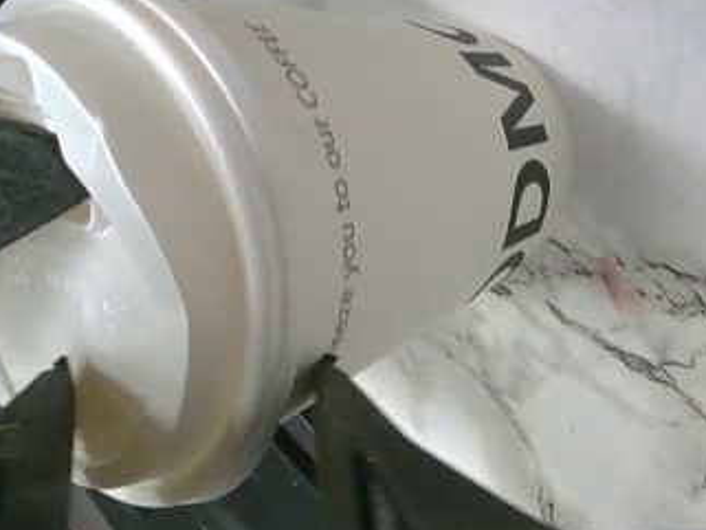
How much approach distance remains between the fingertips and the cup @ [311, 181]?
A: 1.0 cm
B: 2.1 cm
A
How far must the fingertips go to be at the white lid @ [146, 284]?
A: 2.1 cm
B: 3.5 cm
B
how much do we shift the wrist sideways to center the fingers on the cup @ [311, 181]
1.8 cm right
